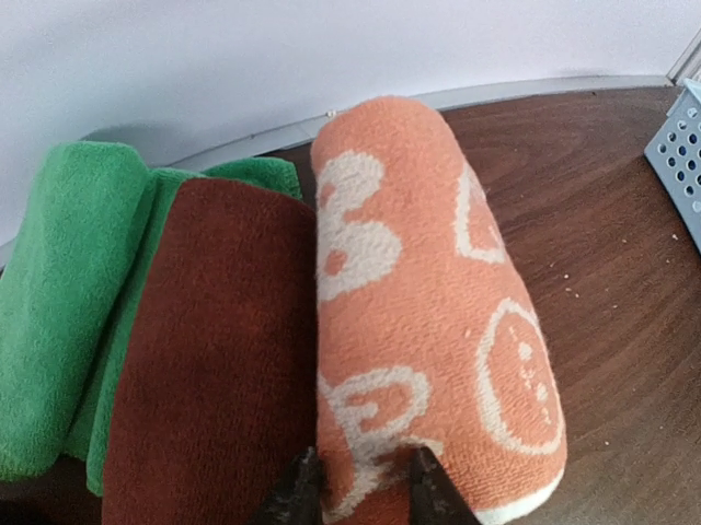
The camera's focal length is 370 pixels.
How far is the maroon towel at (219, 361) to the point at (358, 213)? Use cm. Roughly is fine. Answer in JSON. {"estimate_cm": 6}
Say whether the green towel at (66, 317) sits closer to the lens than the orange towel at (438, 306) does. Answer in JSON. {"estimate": false}
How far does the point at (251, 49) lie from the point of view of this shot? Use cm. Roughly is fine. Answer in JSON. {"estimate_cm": 18}
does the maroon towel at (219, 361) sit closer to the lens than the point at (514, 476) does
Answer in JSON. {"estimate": false}
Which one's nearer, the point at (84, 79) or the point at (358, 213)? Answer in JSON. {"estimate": "point at (358, 213)"}
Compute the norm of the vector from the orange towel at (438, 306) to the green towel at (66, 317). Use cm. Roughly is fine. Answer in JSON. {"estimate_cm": 14}
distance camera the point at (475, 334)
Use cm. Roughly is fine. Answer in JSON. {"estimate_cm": 9}
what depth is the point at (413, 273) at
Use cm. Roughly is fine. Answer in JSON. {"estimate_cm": 9}
